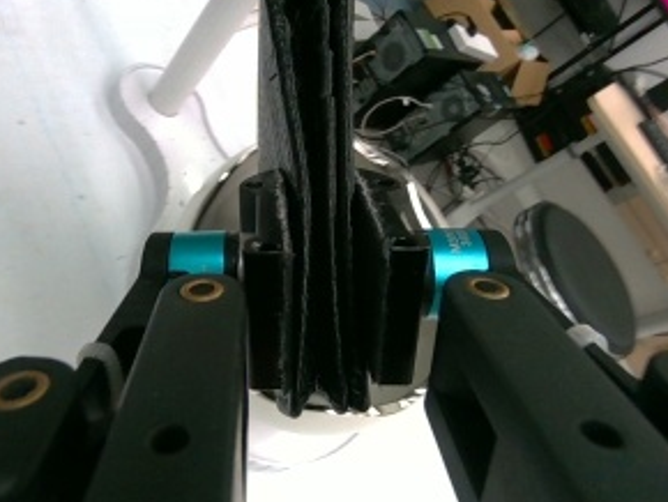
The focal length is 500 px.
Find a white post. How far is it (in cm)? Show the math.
Pixel: (233, 1)
Edges: (191, 27), (222, 47)
Apparent span = √((222 − 191)² + (47 − 27)²) = 37 px
Actual span ≈ 1.9 cm
Depth = focal length × actual span / apparent span = 500 × 1.9 / 37 = 25.7 cm
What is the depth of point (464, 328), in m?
0.068
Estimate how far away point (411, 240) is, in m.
0.085
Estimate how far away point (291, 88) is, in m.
0.090
